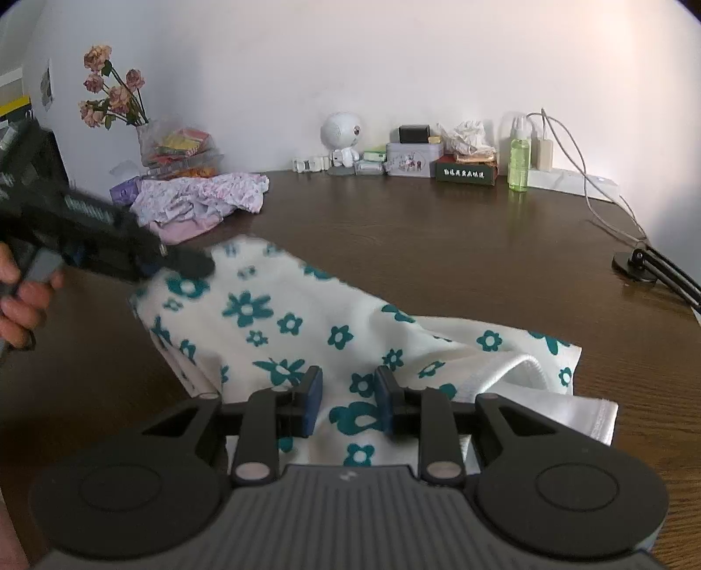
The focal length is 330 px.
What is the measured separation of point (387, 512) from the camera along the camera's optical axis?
0.047 meters

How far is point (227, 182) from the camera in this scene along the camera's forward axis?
0.512 m

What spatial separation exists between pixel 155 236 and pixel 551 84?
638mm

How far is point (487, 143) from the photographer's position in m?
0.541

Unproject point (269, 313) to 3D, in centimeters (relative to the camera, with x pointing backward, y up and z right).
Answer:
(-19.8, -1.0, -5.2)

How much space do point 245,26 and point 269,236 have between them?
659mm

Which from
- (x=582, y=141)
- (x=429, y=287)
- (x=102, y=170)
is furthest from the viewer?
(x=102, y=170)

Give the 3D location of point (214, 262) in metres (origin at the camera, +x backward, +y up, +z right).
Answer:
(-0.216, 0.025, -0.098)

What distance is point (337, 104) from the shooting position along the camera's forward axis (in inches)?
24.96

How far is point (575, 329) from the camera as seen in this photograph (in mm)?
201

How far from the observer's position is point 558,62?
37.9 cm

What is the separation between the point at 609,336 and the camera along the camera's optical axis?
18.8 centimetres

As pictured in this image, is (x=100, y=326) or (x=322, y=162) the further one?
(x=322, y=162)

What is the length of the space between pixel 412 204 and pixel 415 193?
2.23 inches

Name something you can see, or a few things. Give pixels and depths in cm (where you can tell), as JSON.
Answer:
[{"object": "brown table", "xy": [438, 245], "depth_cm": 33.0}, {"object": "garment", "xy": [280, 319]}]

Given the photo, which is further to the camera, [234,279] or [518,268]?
[518,268]

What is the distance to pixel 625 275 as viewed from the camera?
0.247 meters

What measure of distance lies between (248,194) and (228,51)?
539mm
